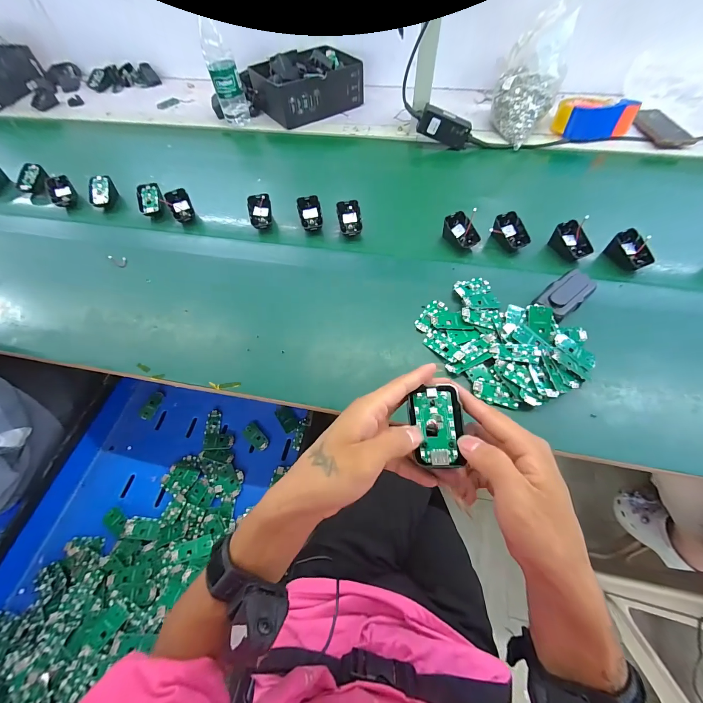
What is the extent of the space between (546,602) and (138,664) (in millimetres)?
314

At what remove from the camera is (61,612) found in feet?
1.617

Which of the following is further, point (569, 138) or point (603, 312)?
point (569, 138)

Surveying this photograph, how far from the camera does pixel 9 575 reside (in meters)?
0.514

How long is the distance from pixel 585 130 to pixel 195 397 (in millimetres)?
1071

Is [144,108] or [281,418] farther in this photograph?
[144,108]

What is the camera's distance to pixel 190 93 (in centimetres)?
95.7

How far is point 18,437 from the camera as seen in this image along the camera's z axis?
1.744 ft

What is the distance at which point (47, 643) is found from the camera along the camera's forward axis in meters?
0.471

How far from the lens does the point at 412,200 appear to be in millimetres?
864

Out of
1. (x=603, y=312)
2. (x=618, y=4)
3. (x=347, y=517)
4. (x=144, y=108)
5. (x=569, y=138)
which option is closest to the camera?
(x=347, y=517)

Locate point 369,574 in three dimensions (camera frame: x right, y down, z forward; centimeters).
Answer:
(2.6, 31.7, 43.8)

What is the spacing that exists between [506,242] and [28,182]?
1.036 m

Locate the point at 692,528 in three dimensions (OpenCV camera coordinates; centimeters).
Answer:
(76.6, 39.7, 69.1)

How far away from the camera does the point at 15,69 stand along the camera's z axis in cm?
94.6

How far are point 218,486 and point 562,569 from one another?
1.909 feet

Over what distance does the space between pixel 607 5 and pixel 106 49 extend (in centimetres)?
186.9

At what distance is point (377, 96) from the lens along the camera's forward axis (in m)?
0.839

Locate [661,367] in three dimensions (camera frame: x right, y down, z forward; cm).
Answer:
(53.1, 2.8, 52.7)

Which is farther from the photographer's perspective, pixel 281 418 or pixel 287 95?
pixel 287 95

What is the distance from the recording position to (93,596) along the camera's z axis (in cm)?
50.3

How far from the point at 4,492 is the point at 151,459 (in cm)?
21.4

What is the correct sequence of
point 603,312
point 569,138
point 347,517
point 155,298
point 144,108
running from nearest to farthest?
1. point 347,517
2. point 155,298
3. point 603,312
4. point 569,138
5. point 144,108
